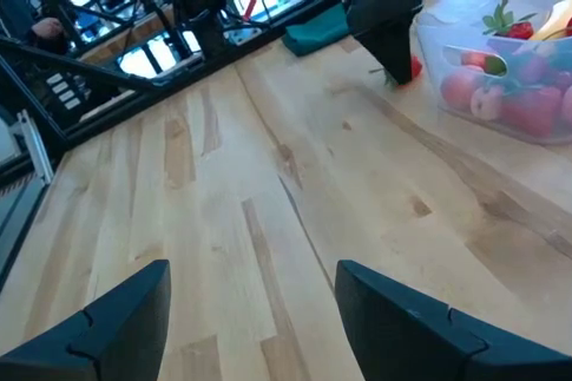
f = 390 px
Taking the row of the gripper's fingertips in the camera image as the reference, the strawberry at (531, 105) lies above it.
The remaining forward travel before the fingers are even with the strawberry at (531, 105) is 18.6 cm.
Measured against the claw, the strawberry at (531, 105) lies right.
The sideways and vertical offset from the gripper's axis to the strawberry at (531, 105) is 20.6 cm right and 3.2 cm up.
